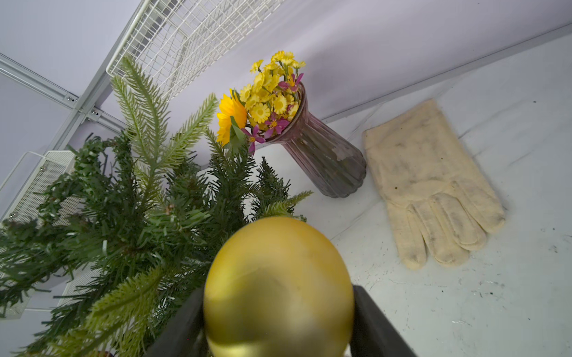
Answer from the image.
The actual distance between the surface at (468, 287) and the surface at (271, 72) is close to 0.35 metres.
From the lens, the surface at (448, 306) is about 0.30 metres away.
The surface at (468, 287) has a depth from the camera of 0.30 metres.
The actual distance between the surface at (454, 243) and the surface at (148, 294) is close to 0.35 metres.
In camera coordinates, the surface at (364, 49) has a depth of 0.43 metres.
